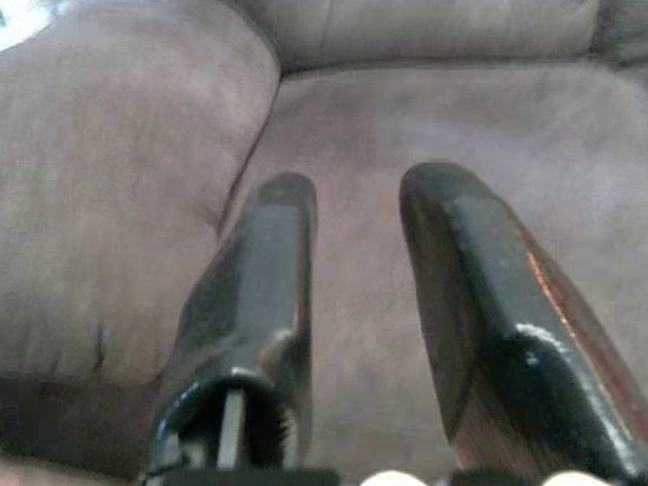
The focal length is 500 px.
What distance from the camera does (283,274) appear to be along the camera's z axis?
2.53 inches

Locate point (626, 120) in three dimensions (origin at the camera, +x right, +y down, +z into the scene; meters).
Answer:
(0.308, -0.125, 0.520)

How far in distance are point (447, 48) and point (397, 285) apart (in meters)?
0.427

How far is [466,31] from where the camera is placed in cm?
65.9

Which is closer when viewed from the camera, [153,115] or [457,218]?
[457,218]

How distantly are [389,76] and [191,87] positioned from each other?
28.9 centimetres

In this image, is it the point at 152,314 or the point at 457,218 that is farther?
the point at 152,314

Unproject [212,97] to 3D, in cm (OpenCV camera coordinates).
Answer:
(-10.9, -14.3, 47.6)

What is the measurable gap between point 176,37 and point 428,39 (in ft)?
1.107

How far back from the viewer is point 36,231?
0.912 feet

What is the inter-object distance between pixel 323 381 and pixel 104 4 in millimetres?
484

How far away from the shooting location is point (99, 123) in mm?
348

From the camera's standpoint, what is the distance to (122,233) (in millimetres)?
305

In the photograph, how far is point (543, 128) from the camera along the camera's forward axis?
19.83 inches

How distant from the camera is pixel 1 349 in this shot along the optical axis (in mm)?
277

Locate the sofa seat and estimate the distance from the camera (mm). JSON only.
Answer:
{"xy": [421, 123], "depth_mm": 524}

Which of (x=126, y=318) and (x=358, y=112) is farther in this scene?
(x=358, y=112)

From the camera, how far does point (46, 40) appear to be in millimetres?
427
